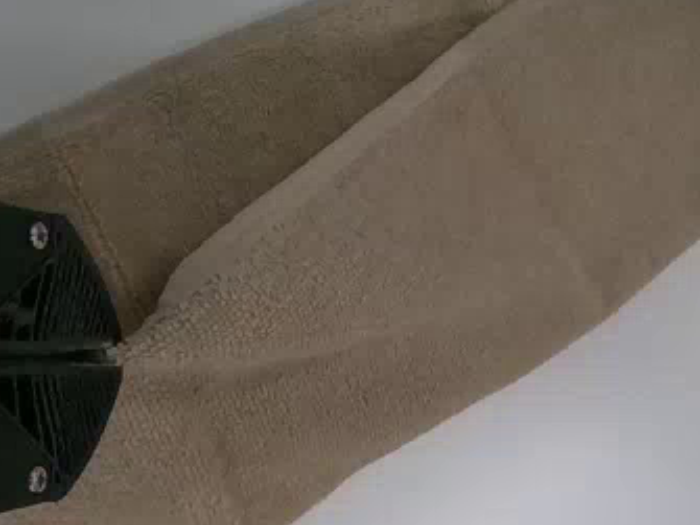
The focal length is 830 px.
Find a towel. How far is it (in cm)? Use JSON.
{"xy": [354, 210], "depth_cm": 31.6}
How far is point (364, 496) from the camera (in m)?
0.361
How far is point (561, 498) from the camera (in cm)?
42.3
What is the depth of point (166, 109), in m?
0.281
